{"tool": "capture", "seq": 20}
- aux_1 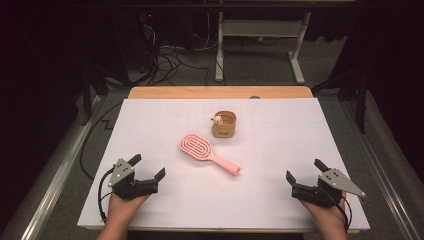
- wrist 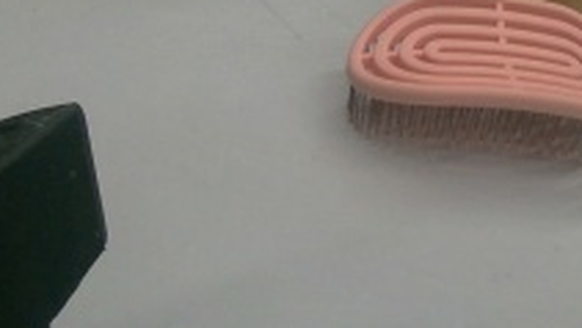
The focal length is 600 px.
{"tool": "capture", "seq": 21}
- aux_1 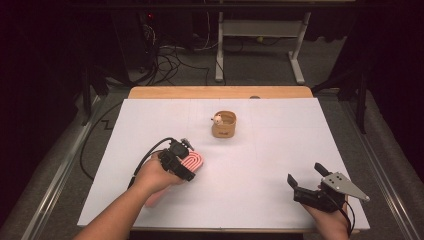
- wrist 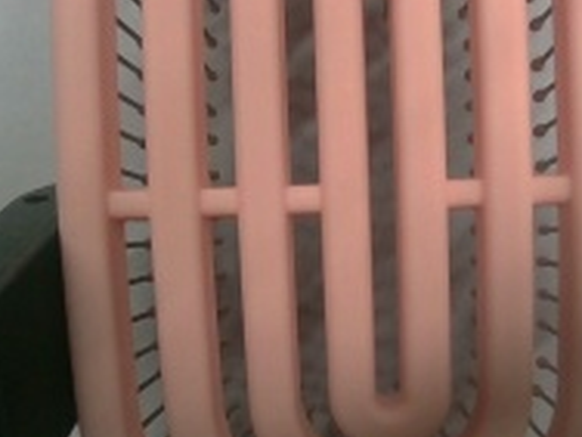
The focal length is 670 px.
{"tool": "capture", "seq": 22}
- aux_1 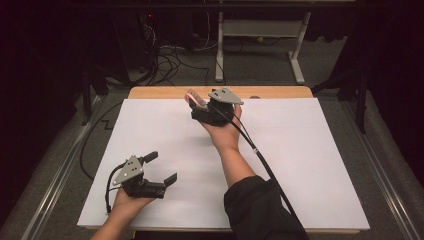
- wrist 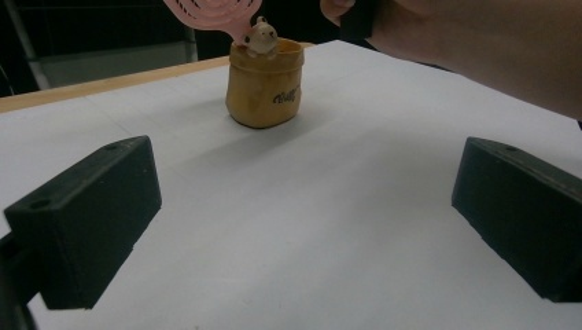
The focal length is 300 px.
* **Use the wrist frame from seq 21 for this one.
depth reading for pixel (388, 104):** 0.10 m.
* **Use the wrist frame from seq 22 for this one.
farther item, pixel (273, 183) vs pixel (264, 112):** Pixel (264, 112).
